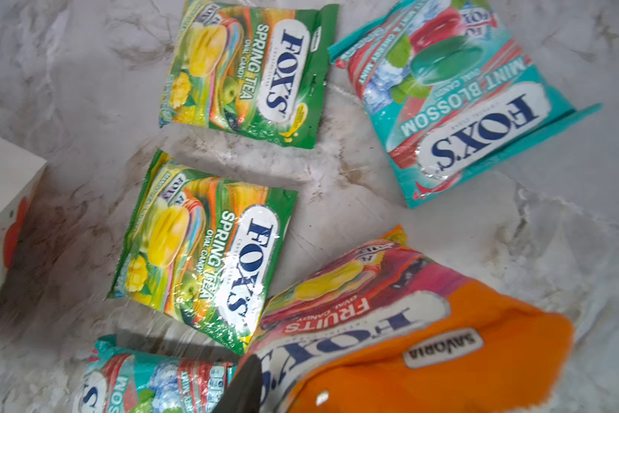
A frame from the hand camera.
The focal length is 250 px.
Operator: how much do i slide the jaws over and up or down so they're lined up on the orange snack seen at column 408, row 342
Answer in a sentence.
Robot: Correction is 2.8 cm right and 2.5 cm up.
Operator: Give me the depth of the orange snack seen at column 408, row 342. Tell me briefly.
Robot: 7.4 cm from the camera.
